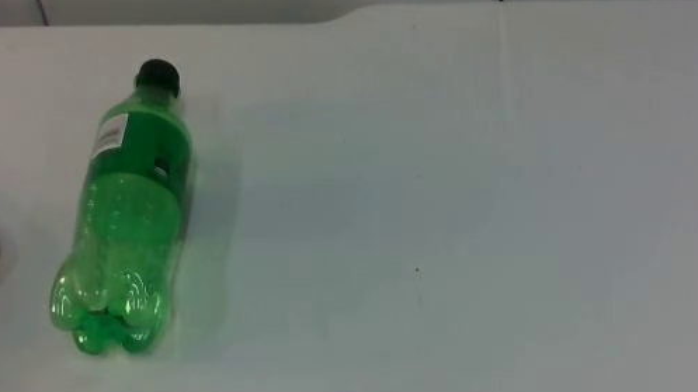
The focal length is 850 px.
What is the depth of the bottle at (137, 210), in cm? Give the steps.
True size ~ 6.0 cm
Edges: (82, 194), (183, 223)
Size in the image = sqrt((183 - 82)**2 + (223 - 194)**2) = 105 px
Depth = focal length * true size / size in the image = 850 * 6.0 / 105 = 48.6 cm
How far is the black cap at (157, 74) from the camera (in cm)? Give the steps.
True size ~ 2.8 cm
Edges: (139, 70), (178, 80)
Size in the image = sqrt((178 - 139)**2 + (80 - 70)**2) = 40 px
Depth = focal length * true size / size in the image = 850 * 2.8 / 40 = 59.5 cm
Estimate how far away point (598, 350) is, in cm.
48.5
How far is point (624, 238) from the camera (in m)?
0.540
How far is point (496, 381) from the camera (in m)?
0.473
